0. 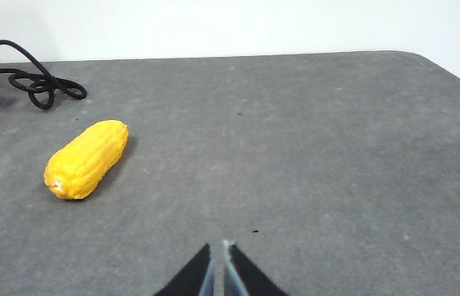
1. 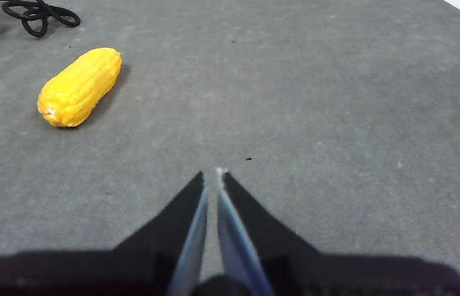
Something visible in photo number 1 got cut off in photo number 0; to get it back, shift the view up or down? Down.
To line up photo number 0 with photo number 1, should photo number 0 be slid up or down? Up.
